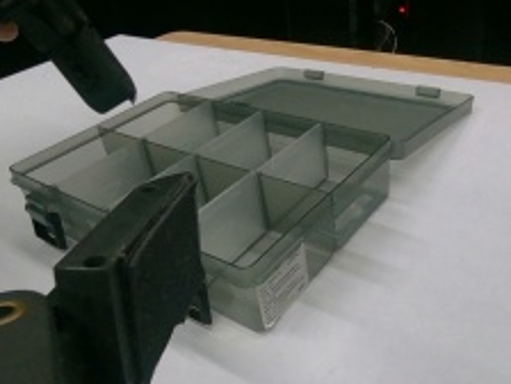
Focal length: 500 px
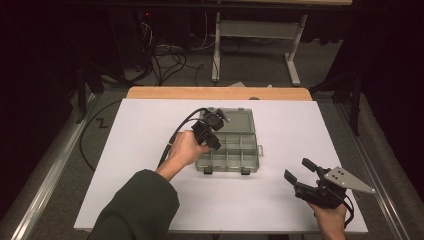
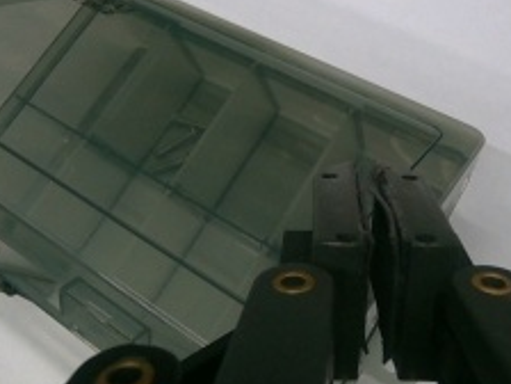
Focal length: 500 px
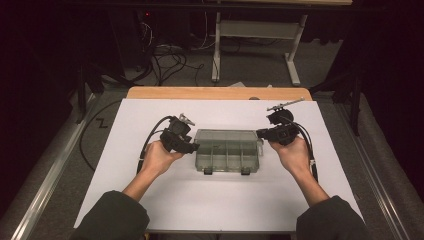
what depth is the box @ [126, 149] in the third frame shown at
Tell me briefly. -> Maybe 9.7 inches.
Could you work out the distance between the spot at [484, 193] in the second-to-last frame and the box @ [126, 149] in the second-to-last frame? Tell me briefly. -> 6.6 inches or so.
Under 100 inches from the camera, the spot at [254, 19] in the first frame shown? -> yes
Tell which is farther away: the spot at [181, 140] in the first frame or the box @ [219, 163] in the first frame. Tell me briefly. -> The spot at [181, 140] in the first frame, I'd say.
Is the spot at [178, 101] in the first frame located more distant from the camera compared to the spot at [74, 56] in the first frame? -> yes
